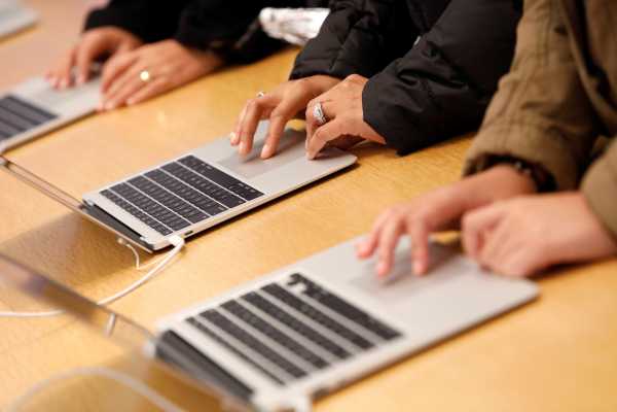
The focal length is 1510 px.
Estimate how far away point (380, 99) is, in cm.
164.1
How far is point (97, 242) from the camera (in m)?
1.685
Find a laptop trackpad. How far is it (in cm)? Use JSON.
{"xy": [406, 279], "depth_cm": 133.0}
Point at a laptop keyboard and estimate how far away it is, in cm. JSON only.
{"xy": [291, 330], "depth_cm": 129.0}
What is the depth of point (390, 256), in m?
1.334
